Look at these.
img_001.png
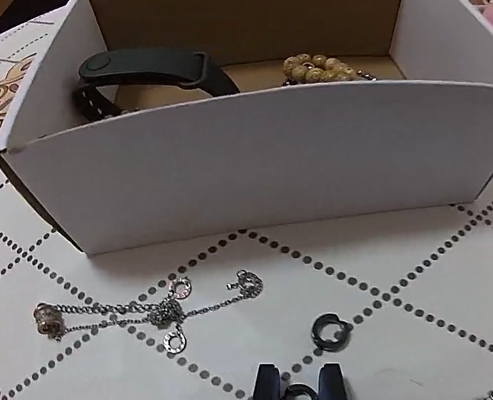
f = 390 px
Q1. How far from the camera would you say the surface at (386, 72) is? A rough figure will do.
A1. 211 millimetres

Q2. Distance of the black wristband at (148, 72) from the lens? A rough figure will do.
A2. 143 millimetres

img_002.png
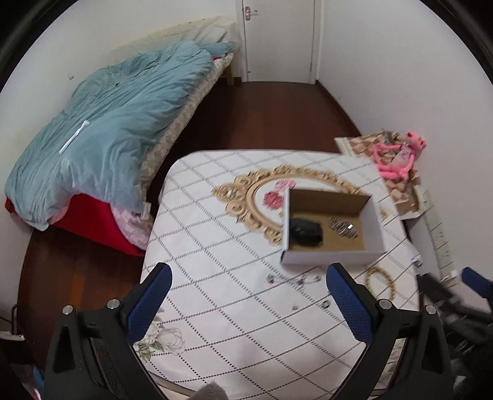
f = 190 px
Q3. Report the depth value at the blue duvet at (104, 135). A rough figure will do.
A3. 356 millimetres

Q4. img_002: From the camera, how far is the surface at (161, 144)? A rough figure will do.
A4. 568 millimetres

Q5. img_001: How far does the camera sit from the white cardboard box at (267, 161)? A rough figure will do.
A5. 124 millimetres

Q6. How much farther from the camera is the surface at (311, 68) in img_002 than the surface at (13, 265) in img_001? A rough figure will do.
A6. 1586 millimetres

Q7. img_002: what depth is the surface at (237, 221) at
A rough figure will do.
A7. 376 millimetres

